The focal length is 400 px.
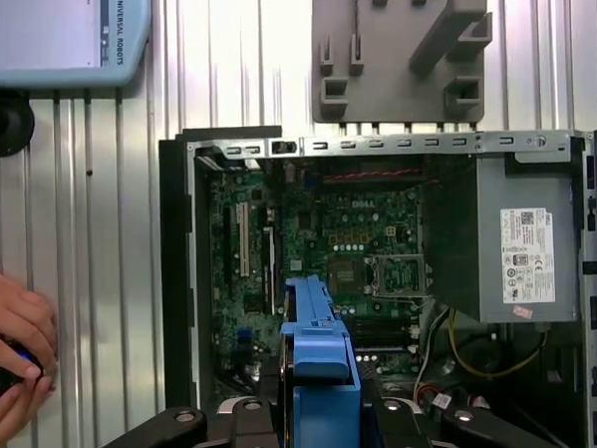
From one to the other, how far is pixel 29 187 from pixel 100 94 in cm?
15.0

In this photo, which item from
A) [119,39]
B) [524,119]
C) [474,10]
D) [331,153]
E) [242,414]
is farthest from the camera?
[524,119]

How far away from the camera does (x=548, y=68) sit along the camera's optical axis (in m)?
0.488

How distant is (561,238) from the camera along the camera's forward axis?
0.327 m

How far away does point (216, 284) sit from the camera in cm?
47.0

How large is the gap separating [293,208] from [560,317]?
283mm

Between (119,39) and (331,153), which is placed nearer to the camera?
(331,153)

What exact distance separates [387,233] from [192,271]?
237 millimetres

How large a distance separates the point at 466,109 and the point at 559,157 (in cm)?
16.6

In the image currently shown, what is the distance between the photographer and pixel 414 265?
1.540 feet

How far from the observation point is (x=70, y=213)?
491mm

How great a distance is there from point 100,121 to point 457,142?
16.61 inches

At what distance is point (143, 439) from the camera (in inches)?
3.76

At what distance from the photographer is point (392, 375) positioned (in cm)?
47.2

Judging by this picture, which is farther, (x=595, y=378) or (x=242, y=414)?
(x=595, y=378)

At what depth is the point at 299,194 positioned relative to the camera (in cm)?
47.2

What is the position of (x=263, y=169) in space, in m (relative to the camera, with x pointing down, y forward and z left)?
(-0.063, 0.456, 0.040)

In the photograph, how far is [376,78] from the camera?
1.581 ft

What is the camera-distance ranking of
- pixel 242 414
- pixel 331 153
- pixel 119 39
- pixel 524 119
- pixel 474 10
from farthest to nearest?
pixel 524 119 → pixel 119 39 → pixel 474 10 → pixel 331 153 → pixel 242 414

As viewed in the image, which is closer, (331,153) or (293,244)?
(331,153)

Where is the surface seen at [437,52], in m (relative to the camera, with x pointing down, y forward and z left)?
(-0.187, 0.434, -0.151)

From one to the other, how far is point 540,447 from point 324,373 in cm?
6.0

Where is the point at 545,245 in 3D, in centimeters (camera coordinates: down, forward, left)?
(1.8, 32.7, -20.4)
